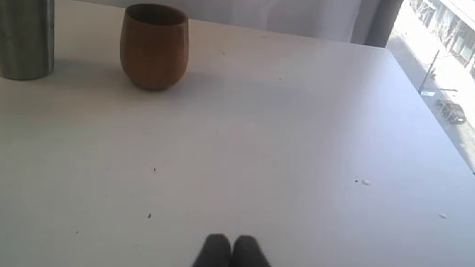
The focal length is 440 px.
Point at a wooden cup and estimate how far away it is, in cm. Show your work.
Position in the image: (154, 46)
Edges: (154, 4), (154, 90)
Apparent span = 90 − 4 = 86 px
True span ≈ 9.7 cm
Distance = focal length × true span / apparent span = 440 × 9.7 / 86 = 49.6 cm
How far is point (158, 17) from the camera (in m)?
0.50
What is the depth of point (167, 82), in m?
0.49
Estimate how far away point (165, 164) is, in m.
0.39
